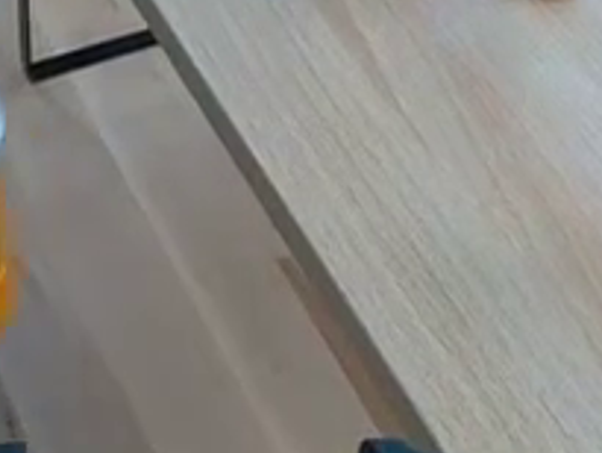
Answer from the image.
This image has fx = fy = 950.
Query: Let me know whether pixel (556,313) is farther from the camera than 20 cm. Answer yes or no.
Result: Yes
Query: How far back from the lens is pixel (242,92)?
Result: About 29.3 cm from the camera.
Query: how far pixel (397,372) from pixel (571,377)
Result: Somewhere around 4.5 cm.
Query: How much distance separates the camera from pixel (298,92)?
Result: It's about 29.7 cm away.
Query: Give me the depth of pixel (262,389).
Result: Approximately 39.7 cm.
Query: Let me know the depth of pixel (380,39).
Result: Somewhere near 31.6 cm.
